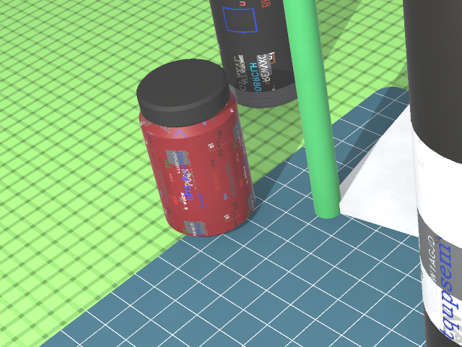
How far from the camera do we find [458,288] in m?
0.463

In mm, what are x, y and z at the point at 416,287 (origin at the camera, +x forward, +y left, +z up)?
(578, -109, -67)

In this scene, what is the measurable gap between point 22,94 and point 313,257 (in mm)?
335

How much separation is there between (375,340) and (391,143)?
0.561 feet

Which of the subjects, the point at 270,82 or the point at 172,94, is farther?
the point at 270,82

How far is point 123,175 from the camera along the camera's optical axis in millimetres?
715

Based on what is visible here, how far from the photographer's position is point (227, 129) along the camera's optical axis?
59.8 centimetres

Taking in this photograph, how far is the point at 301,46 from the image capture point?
0.560 metres

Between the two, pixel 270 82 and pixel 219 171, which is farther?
pixel 270 82

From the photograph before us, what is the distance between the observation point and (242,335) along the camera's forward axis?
0.571 metres

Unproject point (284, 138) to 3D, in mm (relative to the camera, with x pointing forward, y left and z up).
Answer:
(717, -39, 25)

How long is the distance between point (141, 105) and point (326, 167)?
0.396 ft

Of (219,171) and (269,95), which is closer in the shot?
(219,171)

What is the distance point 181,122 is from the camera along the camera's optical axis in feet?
1.915

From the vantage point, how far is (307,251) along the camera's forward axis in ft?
2.024

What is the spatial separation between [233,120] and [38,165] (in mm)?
204

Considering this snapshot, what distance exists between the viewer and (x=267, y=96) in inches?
29.34

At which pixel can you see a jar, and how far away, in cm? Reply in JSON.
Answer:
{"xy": [195, 147], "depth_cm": 59.2}
